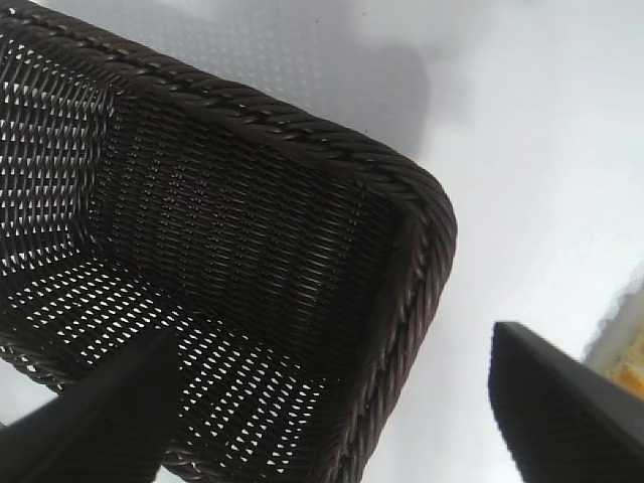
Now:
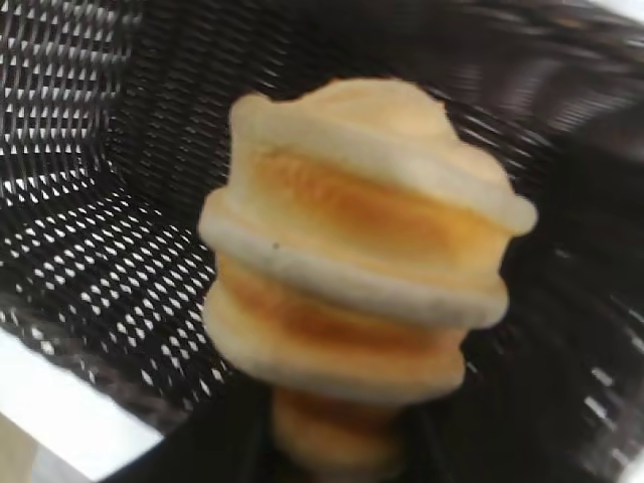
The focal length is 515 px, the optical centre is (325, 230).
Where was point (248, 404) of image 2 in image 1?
on the gripper
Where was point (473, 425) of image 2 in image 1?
on the gripper
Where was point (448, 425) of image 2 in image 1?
on the gripper
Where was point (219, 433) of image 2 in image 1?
on the gripper
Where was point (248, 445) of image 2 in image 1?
on the gripper
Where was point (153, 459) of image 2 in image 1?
on the gripper
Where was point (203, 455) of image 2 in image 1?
on the gripper
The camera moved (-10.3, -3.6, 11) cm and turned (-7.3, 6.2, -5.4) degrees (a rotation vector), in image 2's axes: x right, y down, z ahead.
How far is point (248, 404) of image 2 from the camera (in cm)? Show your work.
Match in image 1: it moves with the camera, so can't triangulate
Depth by eye ≈ 8.4 cm
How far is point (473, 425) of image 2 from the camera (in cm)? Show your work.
Match in image 1: it moves with the camera, so can't triangulate
Depth by eye ≈ 7.7 cm
